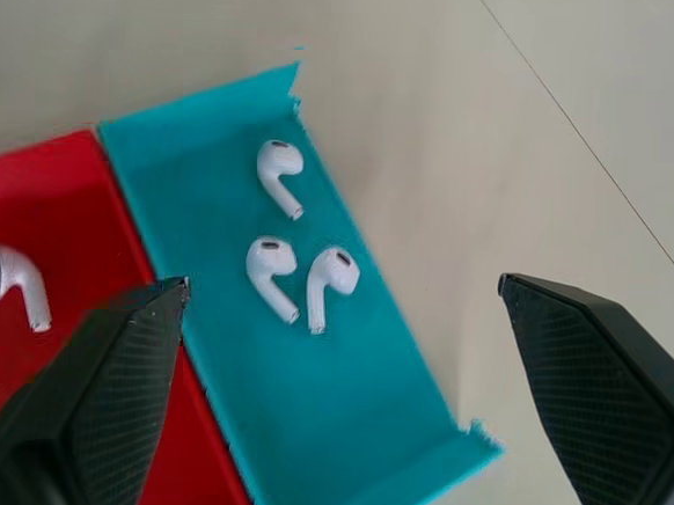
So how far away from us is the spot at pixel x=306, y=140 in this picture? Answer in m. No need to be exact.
Looks like 0.22 m.

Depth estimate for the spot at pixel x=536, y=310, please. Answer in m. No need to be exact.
About 0.09 m from the camera.

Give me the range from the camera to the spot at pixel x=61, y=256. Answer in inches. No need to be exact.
Somewhere near 7 in.

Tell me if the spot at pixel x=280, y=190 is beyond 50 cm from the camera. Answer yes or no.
No.

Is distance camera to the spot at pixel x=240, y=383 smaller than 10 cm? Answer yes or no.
No.

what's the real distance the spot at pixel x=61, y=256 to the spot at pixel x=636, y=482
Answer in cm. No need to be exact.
Best guess: 20 cm.

